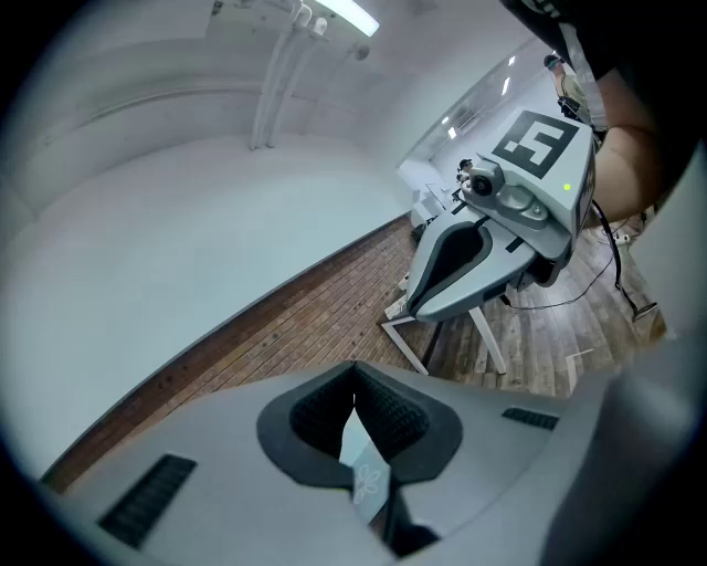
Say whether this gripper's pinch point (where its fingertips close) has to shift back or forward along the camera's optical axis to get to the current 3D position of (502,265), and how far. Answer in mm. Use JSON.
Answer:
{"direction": "back", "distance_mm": 26}

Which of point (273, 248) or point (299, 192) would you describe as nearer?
point (273, 248)

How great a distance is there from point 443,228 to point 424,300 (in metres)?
0.065

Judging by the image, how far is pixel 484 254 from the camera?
9.6cm

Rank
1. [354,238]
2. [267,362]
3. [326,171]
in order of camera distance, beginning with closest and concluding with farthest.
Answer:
[267,362] → [354,238] → [326,171]

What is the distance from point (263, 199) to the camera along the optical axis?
1.173 meters

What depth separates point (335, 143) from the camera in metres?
2.126

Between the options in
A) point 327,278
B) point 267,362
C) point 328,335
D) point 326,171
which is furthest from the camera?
point 326,171

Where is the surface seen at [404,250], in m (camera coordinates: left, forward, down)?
(-0.708, 2.154, -0.409)

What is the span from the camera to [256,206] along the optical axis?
1123 millimetres

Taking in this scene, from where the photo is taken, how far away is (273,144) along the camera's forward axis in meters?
1.418

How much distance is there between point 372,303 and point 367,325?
0.222 meters

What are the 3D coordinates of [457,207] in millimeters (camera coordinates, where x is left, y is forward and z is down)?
(-96, 130, -67)

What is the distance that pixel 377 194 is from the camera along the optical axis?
209.7 cm

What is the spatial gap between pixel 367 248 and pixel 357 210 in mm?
423

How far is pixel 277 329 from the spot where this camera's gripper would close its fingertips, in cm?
108.8

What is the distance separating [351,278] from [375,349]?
668 mm

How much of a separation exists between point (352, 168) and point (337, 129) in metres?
0.847

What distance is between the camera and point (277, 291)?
113.1 cm

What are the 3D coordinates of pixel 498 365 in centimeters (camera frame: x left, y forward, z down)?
(-104.1, 88.5, 59.9)

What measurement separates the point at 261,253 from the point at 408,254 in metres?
1.774

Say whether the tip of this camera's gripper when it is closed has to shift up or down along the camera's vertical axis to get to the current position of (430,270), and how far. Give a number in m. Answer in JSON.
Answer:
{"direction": "up", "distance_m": 0.061}

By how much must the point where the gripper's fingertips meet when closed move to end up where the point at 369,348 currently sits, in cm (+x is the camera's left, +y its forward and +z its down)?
(-14.1, 122.7, 51.5)

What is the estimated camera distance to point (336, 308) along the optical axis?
4.347 feet

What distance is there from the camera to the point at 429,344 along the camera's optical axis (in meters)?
1.755

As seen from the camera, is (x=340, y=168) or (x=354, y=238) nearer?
(x=354, y=238)

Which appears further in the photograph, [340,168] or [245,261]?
[340,168]
